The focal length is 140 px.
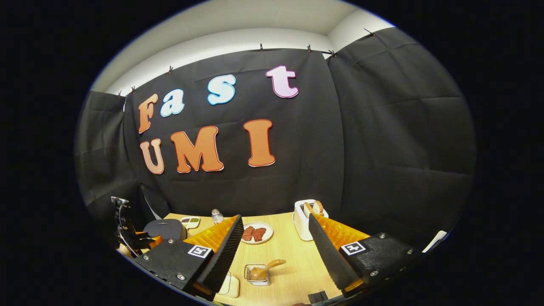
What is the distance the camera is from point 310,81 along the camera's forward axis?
0.779 metres

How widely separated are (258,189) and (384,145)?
820 mm

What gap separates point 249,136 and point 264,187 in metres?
0.381

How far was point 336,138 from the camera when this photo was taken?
2.774 ft

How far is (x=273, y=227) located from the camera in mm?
689

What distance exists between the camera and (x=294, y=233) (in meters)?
0.612

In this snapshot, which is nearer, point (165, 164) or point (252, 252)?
point (252, 252)

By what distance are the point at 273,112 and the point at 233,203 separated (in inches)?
28.80

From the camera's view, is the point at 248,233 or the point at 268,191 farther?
the point at 268,191

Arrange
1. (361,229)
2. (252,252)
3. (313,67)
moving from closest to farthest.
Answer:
(252,252) → (361,229) → (313,67)

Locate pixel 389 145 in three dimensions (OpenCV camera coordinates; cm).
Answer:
(59.2, -6.4, 50.6)

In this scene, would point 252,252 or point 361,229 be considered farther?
point 361,229

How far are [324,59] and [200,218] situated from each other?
1.675 metres

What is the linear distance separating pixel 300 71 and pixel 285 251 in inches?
47.93

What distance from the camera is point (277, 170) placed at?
846mm

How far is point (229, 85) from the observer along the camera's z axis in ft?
2.417

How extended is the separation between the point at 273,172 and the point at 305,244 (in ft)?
1.706

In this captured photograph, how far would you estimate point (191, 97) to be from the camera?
720 millimetres

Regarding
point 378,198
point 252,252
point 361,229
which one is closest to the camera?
point 252,252

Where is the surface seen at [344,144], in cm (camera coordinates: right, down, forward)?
(49.4, -9.3, 84.8)

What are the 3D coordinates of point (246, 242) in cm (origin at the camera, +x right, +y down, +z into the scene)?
(-13.9, 49.8, 54.1)

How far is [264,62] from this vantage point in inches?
28.75

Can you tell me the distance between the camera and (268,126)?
0.801 metres
